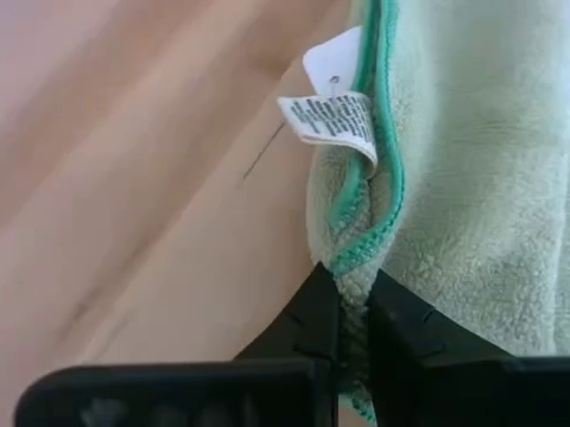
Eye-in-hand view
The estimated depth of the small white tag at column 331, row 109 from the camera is 115 millimeters.
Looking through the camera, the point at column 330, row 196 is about 112 millimeters away.
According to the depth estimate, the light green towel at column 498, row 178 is 123 millimeters from the camera.
